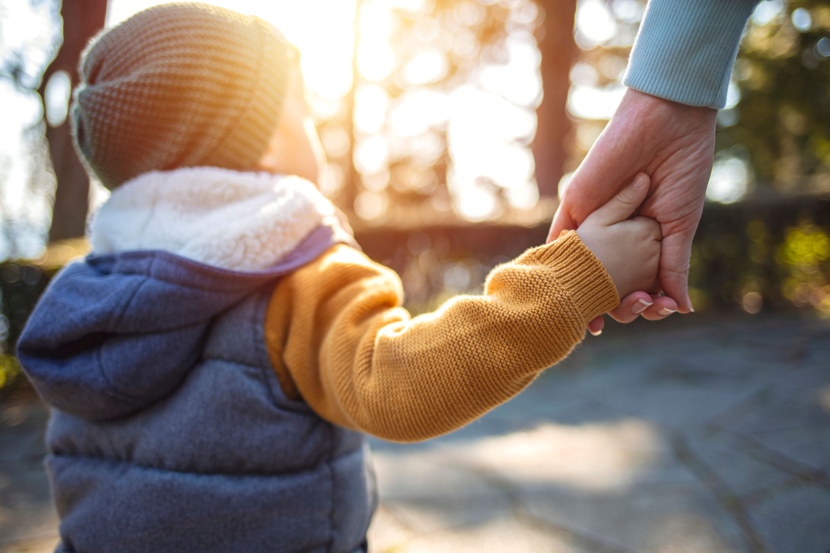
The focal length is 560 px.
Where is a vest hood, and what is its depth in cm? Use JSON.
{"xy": [164, 282], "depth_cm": 39.0}
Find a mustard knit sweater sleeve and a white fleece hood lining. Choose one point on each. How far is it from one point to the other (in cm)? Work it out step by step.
Mustard knit sweater sleeve: pixel (427, 351), depth ≈ 33.9 cm
White fleece hood lining: pixel (212, 216), depth ≈ 42.6 cm
Difference across the image ≈ 18.6 cm
Depth difference = 42.6 - 33.9 = 8.7 cm
Straight-line distance = √(difference across the image² + depth difference²) = √(18.6² + 8.7²) = 20.5 cm
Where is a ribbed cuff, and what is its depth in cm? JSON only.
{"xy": [580, 275], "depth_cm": 32.8}
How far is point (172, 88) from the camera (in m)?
0.44
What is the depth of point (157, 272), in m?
0.40
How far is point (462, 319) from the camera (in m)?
0.34
